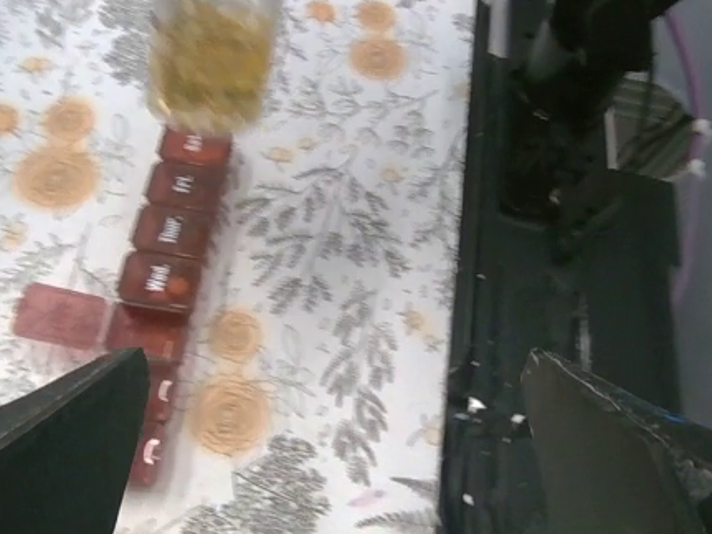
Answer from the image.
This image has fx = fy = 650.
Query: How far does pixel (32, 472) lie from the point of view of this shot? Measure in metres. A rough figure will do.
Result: I'd say 0.09 metres.
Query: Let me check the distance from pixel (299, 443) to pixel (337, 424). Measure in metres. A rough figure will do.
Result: Looks like 0.02 metres.
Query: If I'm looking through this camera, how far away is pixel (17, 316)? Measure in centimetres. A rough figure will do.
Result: Close to 30 centimetres.
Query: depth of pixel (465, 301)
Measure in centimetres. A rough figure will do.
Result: Looks like 37 centimetres.
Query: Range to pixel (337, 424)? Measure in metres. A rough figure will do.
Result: Pixel (337, 424) sits about 0.32 metres away.
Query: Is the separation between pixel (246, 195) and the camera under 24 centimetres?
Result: No.
